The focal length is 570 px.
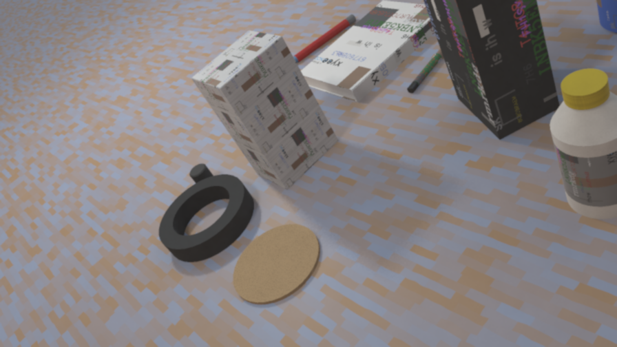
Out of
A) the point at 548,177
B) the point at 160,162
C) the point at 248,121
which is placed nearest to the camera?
the point at 548,177

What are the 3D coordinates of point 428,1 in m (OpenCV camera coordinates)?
(0.116, -0.165, 0.548)

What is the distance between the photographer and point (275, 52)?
0.59 m

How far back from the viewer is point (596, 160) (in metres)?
0.41

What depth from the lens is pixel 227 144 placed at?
789mm

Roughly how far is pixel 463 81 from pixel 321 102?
0.23 metres

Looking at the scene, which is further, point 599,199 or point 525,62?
point 525,62

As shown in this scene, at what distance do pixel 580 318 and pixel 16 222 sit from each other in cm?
83.0

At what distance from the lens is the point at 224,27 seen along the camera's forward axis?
3.671ft

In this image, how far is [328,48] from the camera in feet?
2.68

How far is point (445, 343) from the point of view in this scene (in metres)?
0.43

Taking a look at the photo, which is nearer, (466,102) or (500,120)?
(500,120)

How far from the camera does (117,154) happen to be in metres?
0.92

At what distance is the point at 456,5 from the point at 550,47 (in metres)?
0.21

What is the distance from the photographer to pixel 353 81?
723 mm

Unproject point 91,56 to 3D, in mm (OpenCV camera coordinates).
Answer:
(-520, -280, 1369)

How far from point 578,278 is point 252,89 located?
34.9 centimetres
